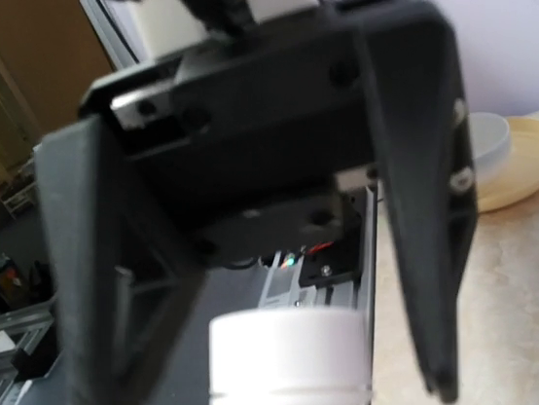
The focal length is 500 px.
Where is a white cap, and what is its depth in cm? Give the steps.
Pixel: (265, 350)
Opposite edges: (286, 309), (290, 389)
Apparent size = √((290 - 286)² + (389 - 309)²) = 80 px
True size ≈ 1.2 cm
Depth = focal length · true size / apparent size = 500 · 1.2 / 80 = 7.5 cm
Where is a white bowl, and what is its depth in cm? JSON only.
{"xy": [489, 131], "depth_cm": 52.1}
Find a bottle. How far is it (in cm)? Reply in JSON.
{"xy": [291, 393], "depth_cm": 7.0}
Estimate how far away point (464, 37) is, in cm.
63.1
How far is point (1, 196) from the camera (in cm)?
375.8
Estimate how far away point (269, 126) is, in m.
0.130
